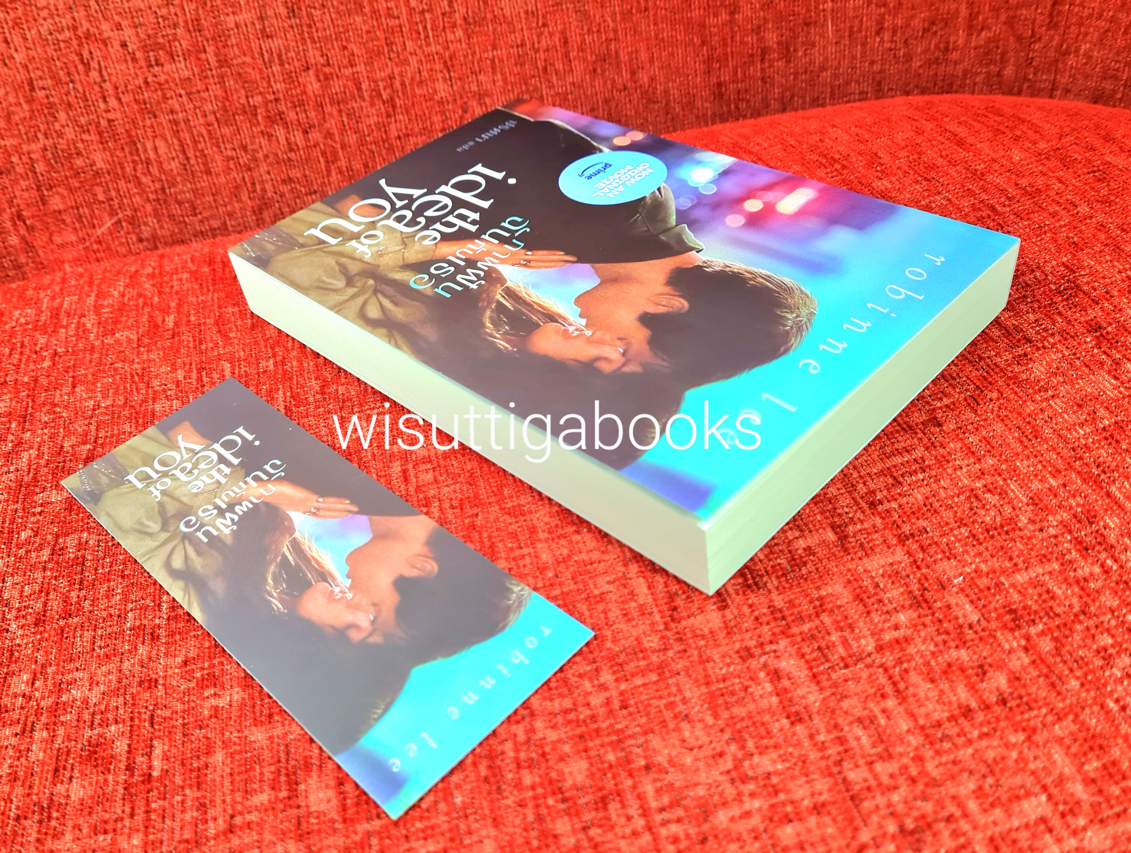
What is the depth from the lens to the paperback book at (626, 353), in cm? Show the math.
Opposite edges: (231, 255), (1016, 240)
Physical size across the view ~ 25.7 cm
Apparent size = sqrt((1016 - 231)**2 + (255 - 240)**2) = 785 px
Focal length ~ 850 px
Distance = focal length * physical size / apparent size = 850 * 25.7 / 785 = 27.8 cm
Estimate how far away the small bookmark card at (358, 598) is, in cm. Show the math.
Opposite edges: (177, 411), (494, 727)
Physical size across the view ~ 11.4 cm
Apparent size = sqrt((494 - 177)**2 + (727 - 411)**2) = 448 px
Distance = focal length * physical size / apparent size = 850 * 11.4 / 448 = 21.6 cm
